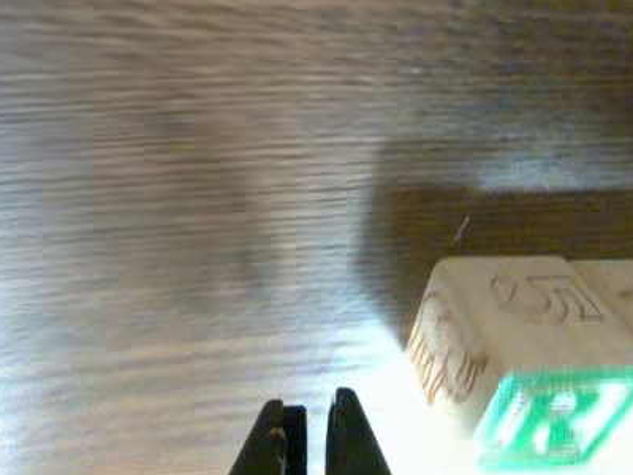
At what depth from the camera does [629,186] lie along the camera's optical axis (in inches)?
4.09

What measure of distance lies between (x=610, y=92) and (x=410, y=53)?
3.8cm

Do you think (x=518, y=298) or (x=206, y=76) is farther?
(x=518, y=298)

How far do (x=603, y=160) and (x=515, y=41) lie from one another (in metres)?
0.033

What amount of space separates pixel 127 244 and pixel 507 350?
68 millimetres

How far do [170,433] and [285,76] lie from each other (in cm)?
9.1

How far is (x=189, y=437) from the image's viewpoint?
0.127 m

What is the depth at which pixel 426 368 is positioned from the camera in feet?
0.352

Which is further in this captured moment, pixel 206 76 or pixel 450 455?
pixel 450 455

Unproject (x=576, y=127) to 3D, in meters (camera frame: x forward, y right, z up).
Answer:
(0.094, 0.047, 0.020)

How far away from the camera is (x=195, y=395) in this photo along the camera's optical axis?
0.118m

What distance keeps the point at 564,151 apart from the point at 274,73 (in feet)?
0.182

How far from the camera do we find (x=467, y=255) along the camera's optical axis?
107 millimetres

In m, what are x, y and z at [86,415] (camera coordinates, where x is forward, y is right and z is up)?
(0.115, -0.053, -0.041)

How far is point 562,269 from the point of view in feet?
0.351

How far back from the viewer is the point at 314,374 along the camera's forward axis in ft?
0.396

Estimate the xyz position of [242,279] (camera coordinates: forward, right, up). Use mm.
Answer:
(100, -14, -8)

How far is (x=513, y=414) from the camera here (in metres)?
0.088

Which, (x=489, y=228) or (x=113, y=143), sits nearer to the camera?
(x=113, y=143)

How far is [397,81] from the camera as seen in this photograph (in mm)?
83
